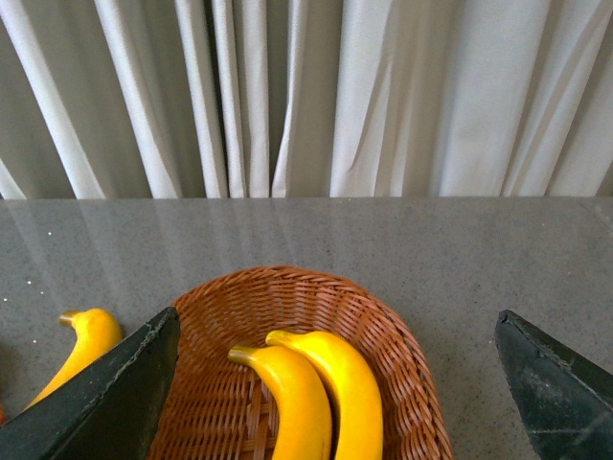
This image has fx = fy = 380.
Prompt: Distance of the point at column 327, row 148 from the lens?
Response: 62.0 cm.

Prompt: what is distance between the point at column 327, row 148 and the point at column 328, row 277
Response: 30.4 cm.

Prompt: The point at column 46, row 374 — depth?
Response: 36.8 cm.

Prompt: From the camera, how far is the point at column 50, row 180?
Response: 68.6 cm.

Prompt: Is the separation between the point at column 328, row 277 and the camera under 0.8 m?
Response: Yes.

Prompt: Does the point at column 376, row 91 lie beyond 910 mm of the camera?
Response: No.

